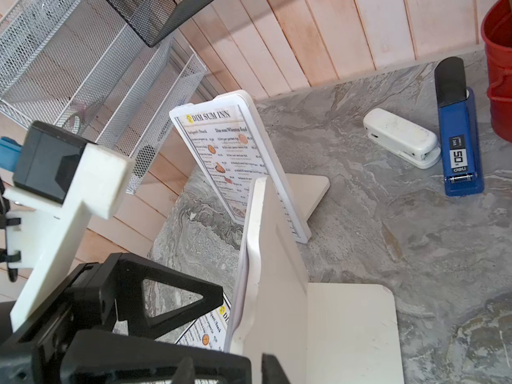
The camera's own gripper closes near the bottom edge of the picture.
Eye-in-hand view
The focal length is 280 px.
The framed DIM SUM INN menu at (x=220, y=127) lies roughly 297mm from the fingertips.
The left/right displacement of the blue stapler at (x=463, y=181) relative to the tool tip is 247mm right.
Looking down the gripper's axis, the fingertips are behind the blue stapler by 222mm.
